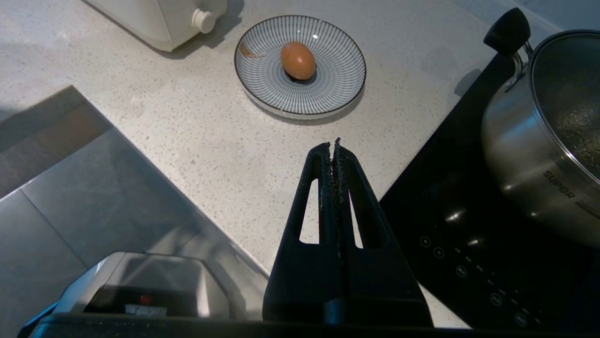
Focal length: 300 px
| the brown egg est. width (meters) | 0.054 |
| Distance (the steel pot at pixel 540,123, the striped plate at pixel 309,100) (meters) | 0.257 |
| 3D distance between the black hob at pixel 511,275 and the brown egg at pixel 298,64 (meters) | 0.355 |
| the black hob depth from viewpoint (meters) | 0.330 |
